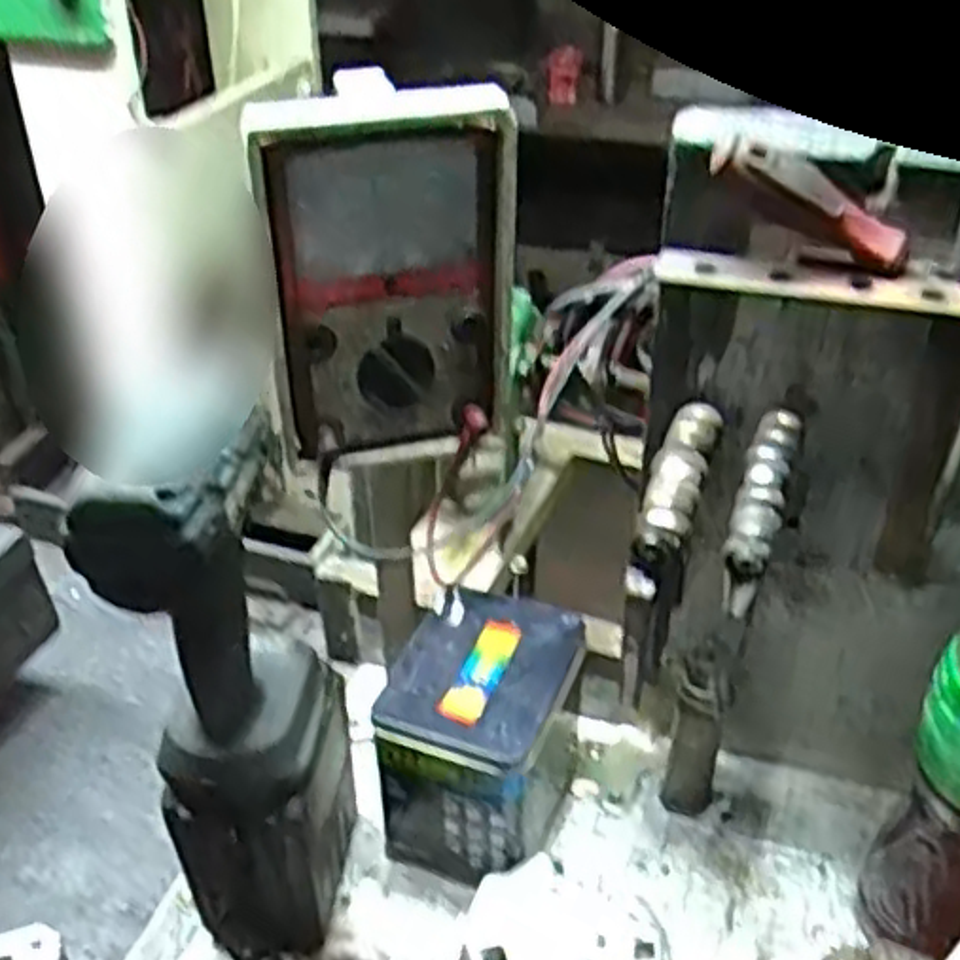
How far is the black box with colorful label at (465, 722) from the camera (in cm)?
64.4
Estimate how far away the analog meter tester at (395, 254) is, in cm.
53.0
